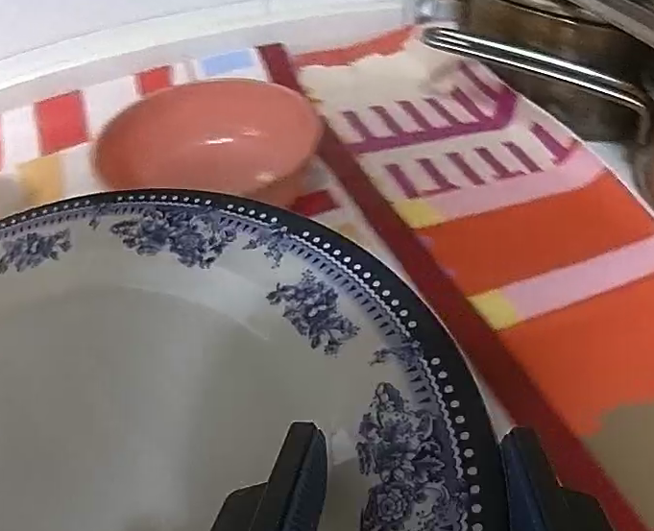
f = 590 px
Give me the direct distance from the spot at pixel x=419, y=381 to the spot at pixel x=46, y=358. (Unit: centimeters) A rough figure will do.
11 cm
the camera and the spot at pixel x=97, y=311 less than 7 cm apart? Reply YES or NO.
NO
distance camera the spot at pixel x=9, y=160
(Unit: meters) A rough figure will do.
0.39 m
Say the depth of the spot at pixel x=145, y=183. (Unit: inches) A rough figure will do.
13 in
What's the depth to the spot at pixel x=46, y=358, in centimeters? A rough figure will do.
16 cm
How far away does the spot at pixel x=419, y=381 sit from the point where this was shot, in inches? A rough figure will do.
5 in
